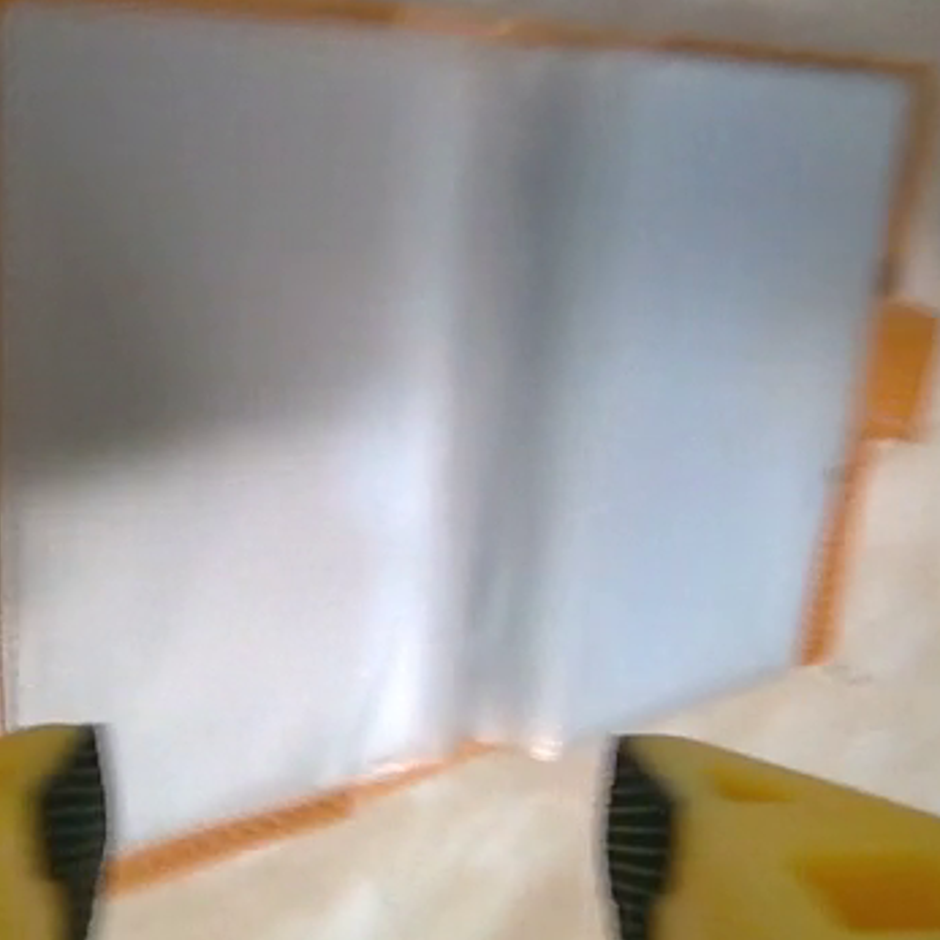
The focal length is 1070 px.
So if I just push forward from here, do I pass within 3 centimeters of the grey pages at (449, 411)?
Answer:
yep
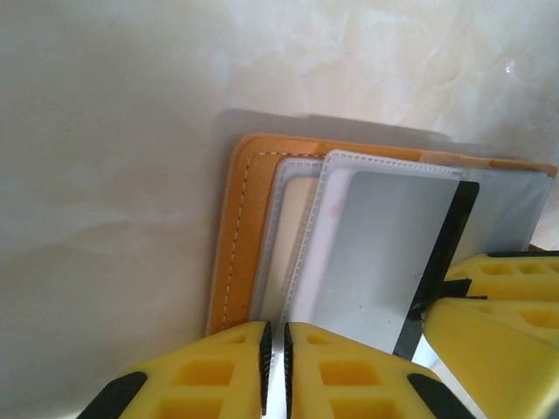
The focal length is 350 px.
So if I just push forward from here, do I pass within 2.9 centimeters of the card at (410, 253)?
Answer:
nope
